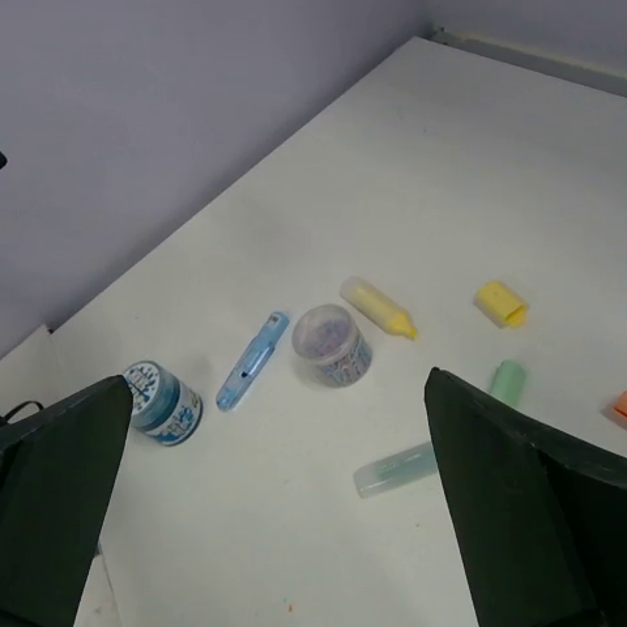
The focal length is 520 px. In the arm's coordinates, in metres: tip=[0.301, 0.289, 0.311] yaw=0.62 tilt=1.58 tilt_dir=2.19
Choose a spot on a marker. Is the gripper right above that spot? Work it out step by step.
Marker: pixel (259, 352)
Spot straight below the gripper: (460, 594)
Gap right in the image ≈ -0.150 m
Gap up in the image ≈ 0.235 m
Image right, in the arm's axes = (cos(yaw), sin(yaw)) = (cos(0.62), sin(0.62)) = (0.814, 0.581)
Image up, in the arm's axes = (-sin(yaw), cos(yaw)) = (-0.581, 0.814)
Move = gap right × image right + gap up × image up = -0.150 × (0.814, 0.581) + 0.235 × (-0.581, 0.814) = (-0.259, 0.104) m
Goal = tip + move = (0.301, 0.289) + (-0.259, 0.104) = (0.042, 0.393) m
Distance to move = √((-0.259)² + 0.104²) = 0.279 m
Lined up (within 0.02 m)? 0.279 ≥ 0.02, so no
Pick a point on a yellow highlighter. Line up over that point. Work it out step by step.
Yellow highlighter: pixel (375, 306)
Spot straight below the gripper: (460, 594)
Gap right in the image ≈ -0.024 m
Gap up in the image ≈ 0.248 m
Image right, in the arm's axes = (cos(yaw), sin(yaw)) = (cos(0.62), sin(0.62)) = (0.814, 0.581)
Image up, in the arm's axes = (-sin(yaw), cos(yaw)) = (-0.581, 0.814)
Move = gap right × image right + gap up × image up = -0.024 × (0.814, 0.581) + 0.248 × (-0.581, 0.814) = (-0.164, 0.188) m
Goal = tip + move = (0.301, 0.289) + (-0.164, 0.188) = (0.137, 0.477) m
Distance to move = √((-0.164)² + 0.188²) = 0.249 m
Lined up before moving (within 0.02 m)? 0.249 ≥ 0.02, so no
